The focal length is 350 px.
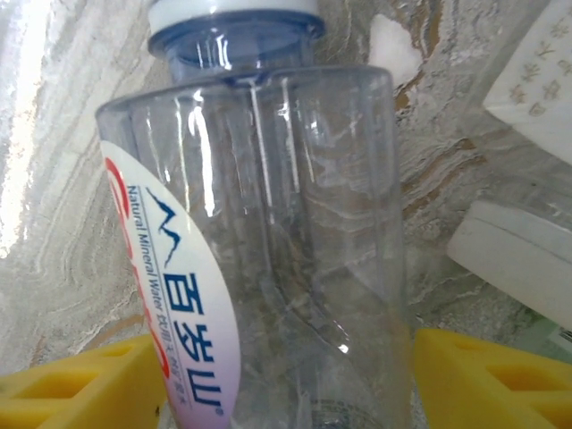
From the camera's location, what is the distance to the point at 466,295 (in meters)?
0.12

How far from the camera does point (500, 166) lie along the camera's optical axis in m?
0.11

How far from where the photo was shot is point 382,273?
0.11 metres

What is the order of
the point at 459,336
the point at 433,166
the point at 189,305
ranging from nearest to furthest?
the point at 189,305 → the point at 459,336 → the point at 433,166

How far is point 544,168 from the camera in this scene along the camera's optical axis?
11.1cm

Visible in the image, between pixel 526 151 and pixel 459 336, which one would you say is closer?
pixel 459 336

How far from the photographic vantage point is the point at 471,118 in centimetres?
10.4

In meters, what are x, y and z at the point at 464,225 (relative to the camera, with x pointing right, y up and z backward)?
(0.047, -0.003, -0.092)

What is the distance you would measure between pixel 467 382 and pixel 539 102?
0.09 meters

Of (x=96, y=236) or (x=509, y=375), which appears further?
(x=96, y=236)

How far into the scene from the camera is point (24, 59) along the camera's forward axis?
8.7 centimetres

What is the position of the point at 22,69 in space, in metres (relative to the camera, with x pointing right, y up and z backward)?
(-0.067, 0.037, -0.087)

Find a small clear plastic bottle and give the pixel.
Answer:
[295,223]

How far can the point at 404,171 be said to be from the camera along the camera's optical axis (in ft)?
0.35

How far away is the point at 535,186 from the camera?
0.11 m

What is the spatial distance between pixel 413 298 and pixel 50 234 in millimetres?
113

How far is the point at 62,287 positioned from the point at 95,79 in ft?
0.20
